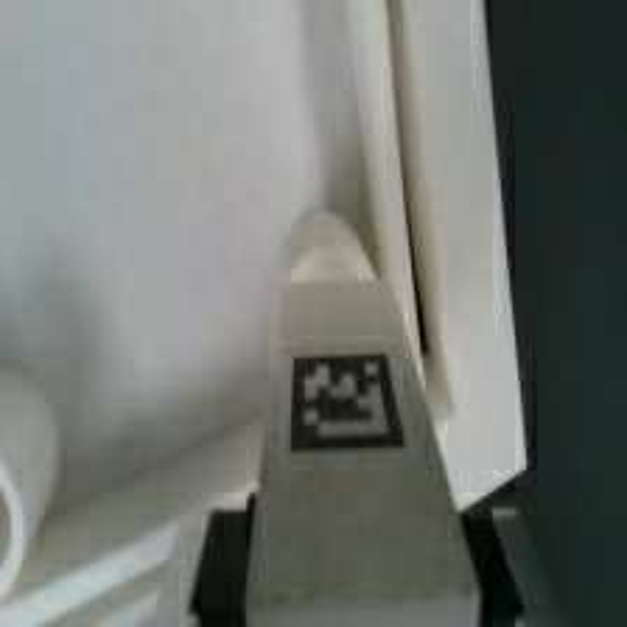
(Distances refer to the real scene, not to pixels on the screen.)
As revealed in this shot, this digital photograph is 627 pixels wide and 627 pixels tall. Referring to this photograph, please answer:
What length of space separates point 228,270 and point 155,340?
0.094ft

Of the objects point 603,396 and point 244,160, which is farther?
point 603,396

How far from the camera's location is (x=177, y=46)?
0.447 ft

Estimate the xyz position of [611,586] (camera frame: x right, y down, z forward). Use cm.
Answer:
(12.3, 6.5, 18.5)

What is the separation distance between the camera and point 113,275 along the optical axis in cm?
14.7

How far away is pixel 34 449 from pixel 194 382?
0.050m

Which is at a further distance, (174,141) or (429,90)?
(174,141)

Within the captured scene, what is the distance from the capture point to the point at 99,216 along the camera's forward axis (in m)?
0.143

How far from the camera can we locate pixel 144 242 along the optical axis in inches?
5.73

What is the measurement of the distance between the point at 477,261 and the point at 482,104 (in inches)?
0.96

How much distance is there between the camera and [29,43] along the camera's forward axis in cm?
13.3

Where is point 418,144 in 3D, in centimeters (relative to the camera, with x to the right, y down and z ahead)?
(2.7, -2.5, 12.1)

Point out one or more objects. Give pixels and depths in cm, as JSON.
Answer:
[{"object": "leg", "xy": [342, 421], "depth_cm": 7.7}, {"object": "large flat white panel", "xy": [169, 225], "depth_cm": 14.5}]

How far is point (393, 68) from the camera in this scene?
118 millimetres

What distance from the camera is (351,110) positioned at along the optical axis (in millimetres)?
143

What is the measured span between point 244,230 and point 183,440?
49 mm

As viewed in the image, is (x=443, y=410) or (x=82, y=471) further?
(x=82, y=471)

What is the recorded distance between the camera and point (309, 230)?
5.42 inches
